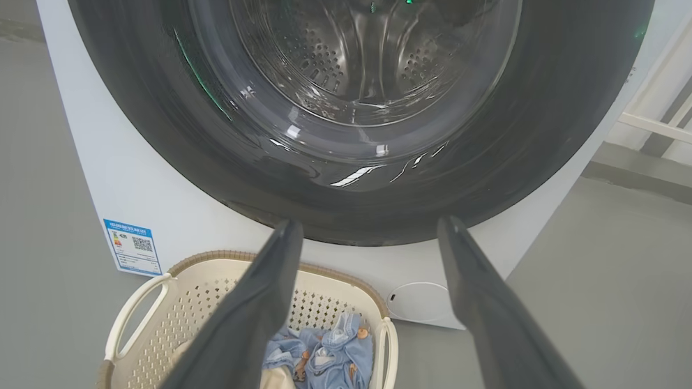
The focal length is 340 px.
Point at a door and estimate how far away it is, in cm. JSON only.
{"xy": [561, 98], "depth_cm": 30.5}
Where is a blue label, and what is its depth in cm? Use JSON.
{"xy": [132, 247], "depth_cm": 47.5}
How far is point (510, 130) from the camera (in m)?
0.332
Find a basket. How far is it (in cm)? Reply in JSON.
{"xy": [142, 355], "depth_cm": 36.7}
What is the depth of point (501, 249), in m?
0.461
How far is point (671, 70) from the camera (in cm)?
112.4
